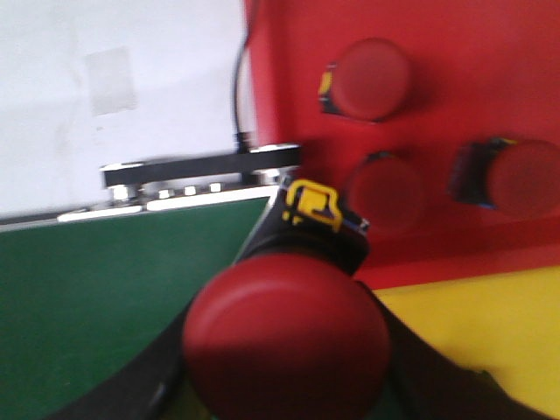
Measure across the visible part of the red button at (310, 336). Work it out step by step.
Physical size ≈ 3.6 cm
Edge pixels: (184, 336), (388, 336)
Apparent size = 388 − 184 = 204 px
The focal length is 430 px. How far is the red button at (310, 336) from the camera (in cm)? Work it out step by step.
Depth = focal length × physical size / apparent size = 430 × 3.6 / 204 = 7.6 cm
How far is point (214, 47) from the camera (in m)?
0.286
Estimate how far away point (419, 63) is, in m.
0.276
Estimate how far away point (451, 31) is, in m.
0.274
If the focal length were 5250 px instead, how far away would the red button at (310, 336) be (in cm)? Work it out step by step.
Depth = focal length × physical size / apparent size = 5250 × 3.6 / 204 = 92.6 cm
